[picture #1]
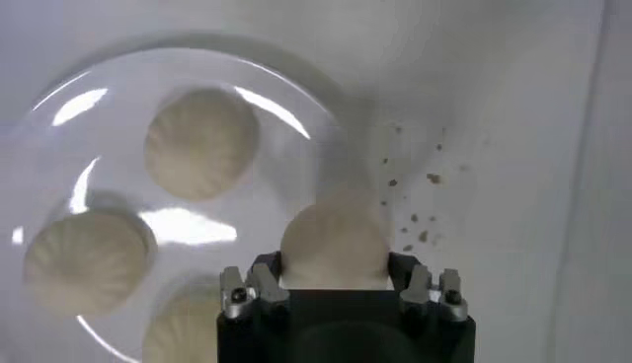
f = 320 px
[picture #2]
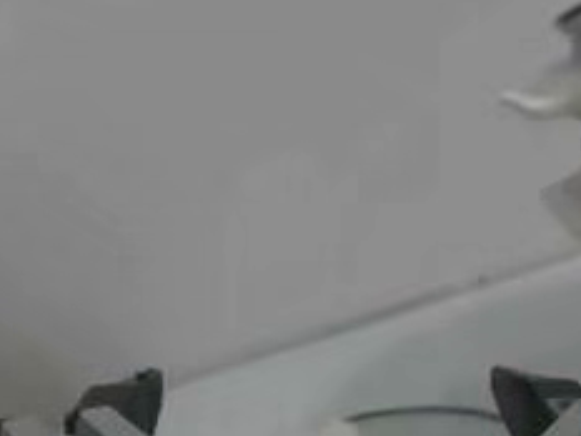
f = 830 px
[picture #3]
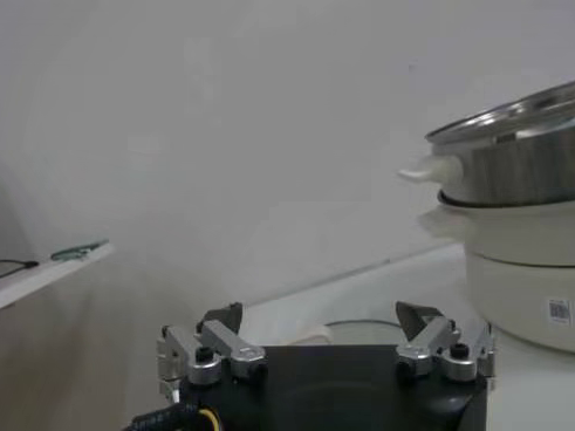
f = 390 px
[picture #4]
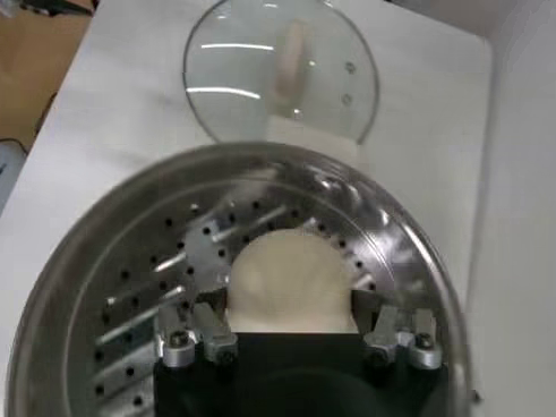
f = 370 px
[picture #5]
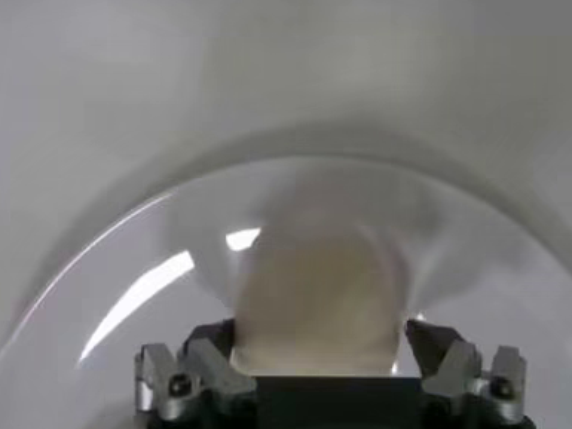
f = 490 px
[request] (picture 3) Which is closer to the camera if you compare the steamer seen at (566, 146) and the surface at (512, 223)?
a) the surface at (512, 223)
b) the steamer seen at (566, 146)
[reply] b
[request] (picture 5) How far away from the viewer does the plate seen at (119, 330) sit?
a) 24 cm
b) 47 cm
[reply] a
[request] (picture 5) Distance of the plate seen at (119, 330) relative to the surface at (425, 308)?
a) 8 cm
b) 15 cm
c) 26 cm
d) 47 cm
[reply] b
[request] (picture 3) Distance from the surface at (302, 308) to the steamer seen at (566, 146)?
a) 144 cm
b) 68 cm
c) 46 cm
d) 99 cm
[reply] c
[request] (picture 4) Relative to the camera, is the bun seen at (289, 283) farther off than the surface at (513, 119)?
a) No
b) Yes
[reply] a
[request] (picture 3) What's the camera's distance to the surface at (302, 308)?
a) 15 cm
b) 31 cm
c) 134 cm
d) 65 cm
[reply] d
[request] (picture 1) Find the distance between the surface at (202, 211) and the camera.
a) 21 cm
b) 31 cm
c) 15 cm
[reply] b
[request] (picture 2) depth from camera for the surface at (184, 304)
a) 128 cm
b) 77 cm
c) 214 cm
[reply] b
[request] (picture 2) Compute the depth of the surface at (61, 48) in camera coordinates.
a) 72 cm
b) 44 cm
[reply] a
